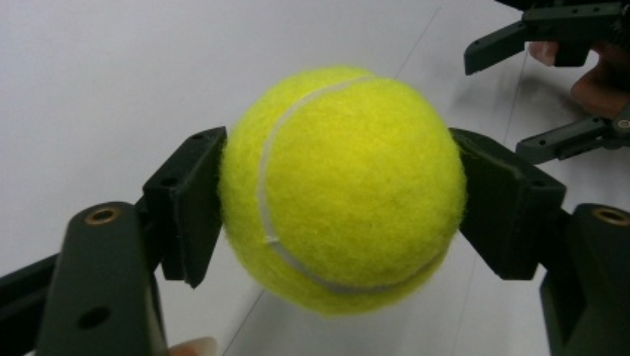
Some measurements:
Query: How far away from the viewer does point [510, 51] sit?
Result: 8.9 inches
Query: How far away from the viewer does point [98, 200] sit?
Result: 6.4 inches
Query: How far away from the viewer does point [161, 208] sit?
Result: 2.9 inches
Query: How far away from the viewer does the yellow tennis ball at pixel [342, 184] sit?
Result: 2.3 inches
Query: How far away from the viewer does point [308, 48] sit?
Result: 10.1 inches
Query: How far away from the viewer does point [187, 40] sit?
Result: 9.3 inches
